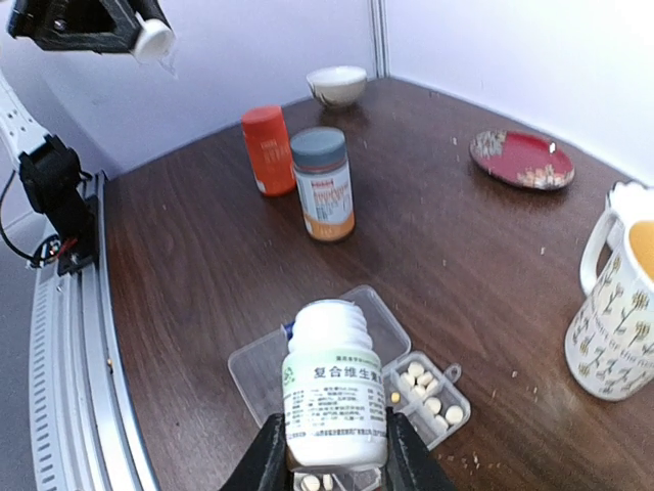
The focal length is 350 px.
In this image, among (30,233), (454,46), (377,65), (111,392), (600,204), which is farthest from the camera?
(377,65)

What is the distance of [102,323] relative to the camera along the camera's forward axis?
31.7 cm

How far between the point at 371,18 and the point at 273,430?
0.920 metres

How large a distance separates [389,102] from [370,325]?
1.694 feet

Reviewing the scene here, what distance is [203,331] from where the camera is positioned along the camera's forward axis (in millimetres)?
298

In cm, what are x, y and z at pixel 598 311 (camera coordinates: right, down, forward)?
(18.2, 4.7, 18.5)

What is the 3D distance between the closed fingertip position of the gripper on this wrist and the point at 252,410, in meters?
0.171

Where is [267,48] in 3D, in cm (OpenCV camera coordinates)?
(-14.1, -42.1, 66.4)

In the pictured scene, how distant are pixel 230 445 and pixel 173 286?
18.7 centimetres

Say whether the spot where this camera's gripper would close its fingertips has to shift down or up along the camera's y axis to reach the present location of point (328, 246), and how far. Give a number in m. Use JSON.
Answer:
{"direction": "up", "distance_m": 0.051}

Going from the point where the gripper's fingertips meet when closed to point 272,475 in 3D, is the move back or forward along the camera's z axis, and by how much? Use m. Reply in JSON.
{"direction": "back", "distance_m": 0.028}

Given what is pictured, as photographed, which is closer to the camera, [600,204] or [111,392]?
[111,392]

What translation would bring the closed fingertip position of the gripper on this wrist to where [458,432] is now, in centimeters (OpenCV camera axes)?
(8.7, 7.8, 11.5)

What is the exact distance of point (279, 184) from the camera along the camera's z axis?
1.416 ft

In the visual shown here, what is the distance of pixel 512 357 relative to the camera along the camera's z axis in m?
0.244

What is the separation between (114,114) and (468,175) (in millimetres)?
640

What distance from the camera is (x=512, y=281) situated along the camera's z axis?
298 mm

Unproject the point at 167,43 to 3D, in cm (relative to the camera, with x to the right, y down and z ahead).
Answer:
(-9.4, -11.4, 16.0)

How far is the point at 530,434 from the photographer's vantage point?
19.5 cm

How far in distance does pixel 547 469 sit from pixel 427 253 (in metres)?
0.228

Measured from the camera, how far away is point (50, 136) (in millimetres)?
342

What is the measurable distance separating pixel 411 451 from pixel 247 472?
0.037m

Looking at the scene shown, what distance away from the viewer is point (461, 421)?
8.01 inches

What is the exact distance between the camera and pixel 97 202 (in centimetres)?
50.7

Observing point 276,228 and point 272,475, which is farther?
point 276,228

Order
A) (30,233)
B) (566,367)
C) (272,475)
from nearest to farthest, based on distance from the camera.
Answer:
(272,475), (566,367), (30,233)

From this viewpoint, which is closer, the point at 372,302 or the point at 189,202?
the point at 372,302
